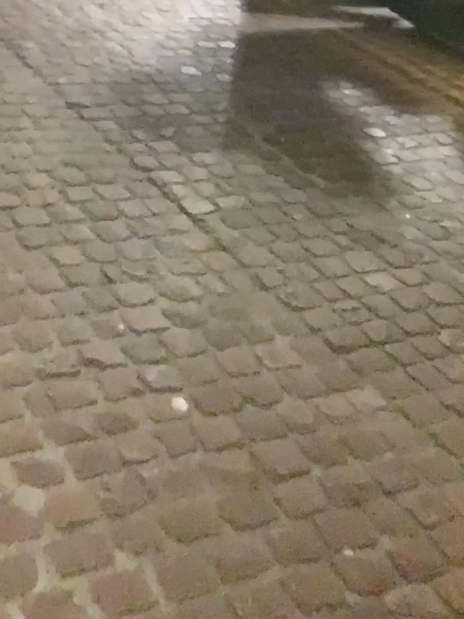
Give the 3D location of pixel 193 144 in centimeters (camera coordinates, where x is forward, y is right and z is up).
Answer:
(361, -13, 56)

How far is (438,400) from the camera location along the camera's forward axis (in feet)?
8.20

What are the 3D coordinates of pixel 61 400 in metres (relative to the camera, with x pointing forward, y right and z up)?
(2.25, -0.35, -0.18)

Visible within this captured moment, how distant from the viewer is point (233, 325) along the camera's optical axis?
2.63 m

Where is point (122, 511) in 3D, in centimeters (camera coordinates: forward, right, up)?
(200, -20, -36)

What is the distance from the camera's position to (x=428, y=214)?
136 inches

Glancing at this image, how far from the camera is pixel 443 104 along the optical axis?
4481 mm

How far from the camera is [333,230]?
3217 mm

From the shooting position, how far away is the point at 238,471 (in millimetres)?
2155

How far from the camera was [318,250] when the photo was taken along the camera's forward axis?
3.08 metres

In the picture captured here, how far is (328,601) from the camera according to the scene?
1.89m

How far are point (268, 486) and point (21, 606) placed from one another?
55 cm

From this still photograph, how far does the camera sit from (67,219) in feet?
9.67
